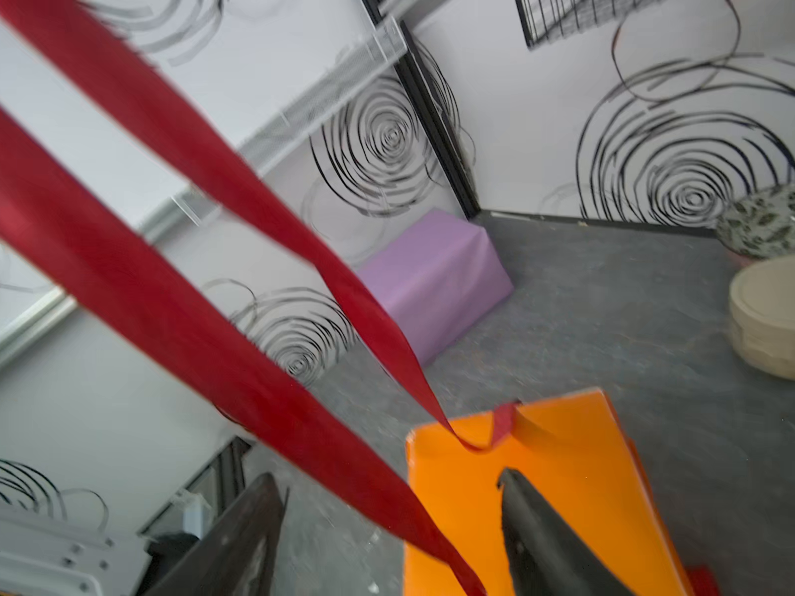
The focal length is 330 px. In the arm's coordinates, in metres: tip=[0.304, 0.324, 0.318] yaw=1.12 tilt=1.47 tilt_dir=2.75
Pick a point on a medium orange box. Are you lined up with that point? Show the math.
Medium orange box: pixel (569, 450)
Going straight down, the gripper lands: below the image
Gap right in the image ~ 0.045 m
Gap up in the image ~ 0.101 m
Image right, in the arm's axes = (cos(yaw), sin(yaw)) = (cos(1.12), sin(1.12)) = (0.436, 0.900)
Image up, in the arm's axes = (-sin(yaw), cos(yaw)) = (-0.900, 0.436)
Move = gap right * image right + gap up * image up = 0.045 * (0.436, 0.900) + 0.101 * (-0.900, 0.436) = (-0.071, 0.085) m
Target = tip + move = (0.304, 0.324) + (-0.071, 0.085) = (0.233, 0.409) m
Distance to move = sqrt((-0.071)**2 + 0.085**2) = 0.111 m
Lined up (within 0.02 m)? 0.111 >= 0.02, so no
